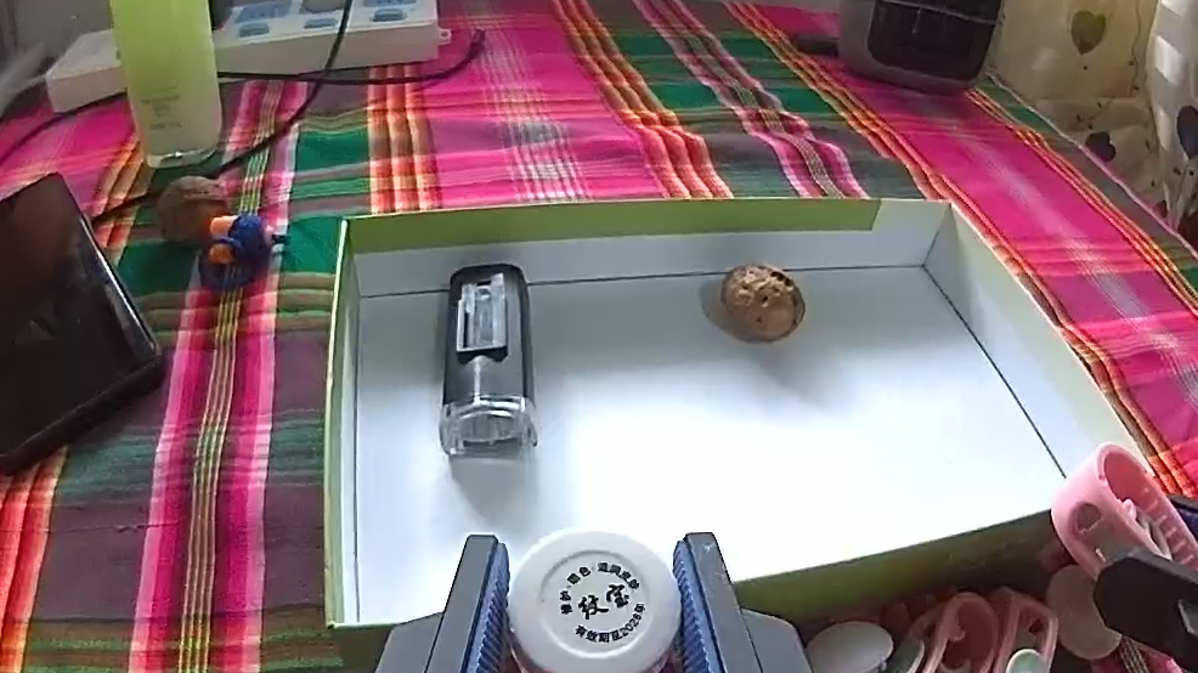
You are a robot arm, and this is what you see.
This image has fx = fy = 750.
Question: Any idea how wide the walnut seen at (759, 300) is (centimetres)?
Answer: 2.8 cm

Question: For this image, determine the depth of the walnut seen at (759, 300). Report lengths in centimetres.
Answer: 24.6 cm

